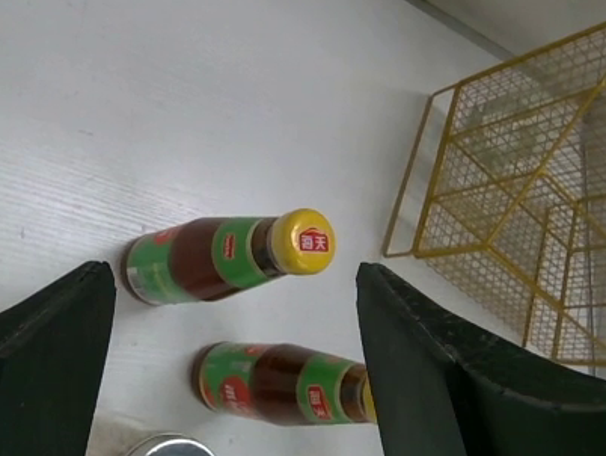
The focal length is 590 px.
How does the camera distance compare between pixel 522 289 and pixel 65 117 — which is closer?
pixel 65 117

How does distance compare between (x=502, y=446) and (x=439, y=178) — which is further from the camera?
(x=439, y=178)

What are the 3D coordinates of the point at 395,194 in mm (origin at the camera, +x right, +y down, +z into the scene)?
(95, -35, 618)

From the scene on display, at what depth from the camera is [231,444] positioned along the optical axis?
0.458 metres

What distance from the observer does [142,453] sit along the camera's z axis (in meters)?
0.267

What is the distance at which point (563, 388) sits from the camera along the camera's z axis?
0.234ft

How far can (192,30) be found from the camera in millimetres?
489

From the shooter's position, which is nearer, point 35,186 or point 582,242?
point 35,186

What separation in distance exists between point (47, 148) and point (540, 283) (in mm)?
609

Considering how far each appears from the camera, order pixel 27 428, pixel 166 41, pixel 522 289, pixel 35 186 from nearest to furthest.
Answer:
pixel 27 428
pixel 35 186
pixel 166 41
pixel 522 289

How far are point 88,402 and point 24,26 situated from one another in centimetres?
36.3

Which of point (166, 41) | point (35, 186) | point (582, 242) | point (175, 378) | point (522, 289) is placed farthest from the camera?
point (582, 242)

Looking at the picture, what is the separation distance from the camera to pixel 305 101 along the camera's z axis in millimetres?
558

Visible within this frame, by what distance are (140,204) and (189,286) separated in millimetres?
116

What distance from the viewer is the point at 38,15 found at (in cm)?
40.8

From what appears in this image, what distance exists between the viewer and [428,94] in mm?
677

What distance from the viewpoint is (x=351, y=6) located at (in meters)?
0.619

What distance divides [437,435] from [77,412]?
2.80 inches

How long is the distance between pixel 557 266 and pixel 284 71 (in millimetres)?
464

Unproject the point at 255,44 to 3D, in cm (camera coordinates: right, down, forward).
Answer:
(-4.4, -16.7, 53.0)

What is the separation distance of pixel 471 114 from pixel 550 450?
2.115 feet

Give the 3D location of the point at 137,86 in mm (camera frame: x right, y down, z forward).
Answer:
(-129, -110, 450)

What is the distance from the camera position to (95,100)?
0.427 meters
